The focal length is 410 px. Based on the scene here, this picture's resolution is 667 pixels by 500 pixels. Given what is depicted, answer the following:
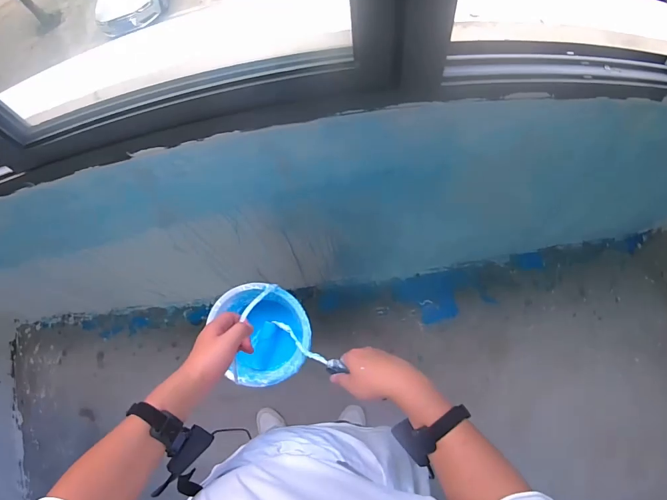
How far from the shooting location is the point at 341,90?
53.3cm

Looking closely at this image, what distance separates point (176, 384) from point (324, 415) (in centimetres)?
107.6

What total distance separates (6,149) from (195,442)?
21.30 inches

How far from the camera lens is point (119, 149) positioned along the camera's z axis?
0.552 meters

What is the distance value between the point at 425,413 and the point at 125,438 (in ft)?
1.148

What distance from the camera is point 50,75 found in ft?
2.254

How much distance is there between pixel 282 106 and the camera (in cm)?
54.8

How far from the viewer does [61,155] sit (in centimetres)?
53.0

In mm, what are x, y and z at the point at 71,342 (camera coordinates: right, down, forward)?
(-1122, 404, 1492)

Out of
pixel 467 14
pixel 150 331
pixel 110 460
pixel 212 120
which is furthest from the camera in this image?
pixel 150 331

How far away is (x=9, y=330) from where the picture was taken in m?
1.392

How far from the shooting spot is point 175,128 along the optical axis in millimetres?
546

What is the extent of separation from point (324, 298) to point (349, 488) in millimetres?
1191

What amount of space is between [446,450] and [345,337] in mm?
1060

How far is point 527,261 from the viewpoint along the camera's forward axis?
153.5cm

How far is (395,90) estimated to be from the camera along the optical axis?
53.8 cm

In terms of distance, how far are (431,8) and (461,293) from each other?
126.8cm

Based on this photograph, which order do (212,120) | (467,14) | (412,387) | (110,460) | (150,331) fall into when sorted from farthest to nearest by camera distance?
(150,331) > (467,14) > (212,120) > (412,387) > (110,460)

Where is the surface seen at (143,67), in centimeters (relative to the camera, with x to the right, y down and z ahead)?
(-36.2, -37.1, 69.6)

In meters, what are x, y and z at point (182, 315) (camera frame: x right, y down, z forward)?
(-0.590, 0.259, 1.529)

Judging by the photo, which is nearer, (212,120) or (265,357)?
(212,120)

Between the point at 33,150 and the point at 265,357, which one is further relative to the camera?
the point at 265,357

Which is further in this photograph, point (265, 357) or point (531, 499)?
point (265, 357)
